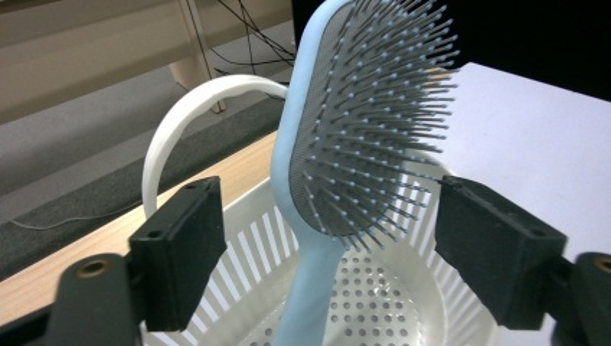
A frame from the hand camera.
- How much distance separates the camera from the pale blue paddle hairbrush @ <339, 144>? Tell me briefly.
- Estimated at 0.089 m.
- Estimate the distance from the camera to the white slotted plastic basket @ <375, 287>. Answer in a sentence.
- The camera is 0.214 m from the white slotted plastic basket @ <375, 287>.
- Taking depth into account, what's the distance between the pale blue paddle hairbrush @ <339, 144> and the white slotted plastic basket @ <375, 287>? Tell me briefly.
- Roughly 0.157 m in a straight line.
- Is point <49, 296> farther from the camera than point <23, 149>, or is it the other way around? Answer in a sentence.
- That would be point <23, 149>.
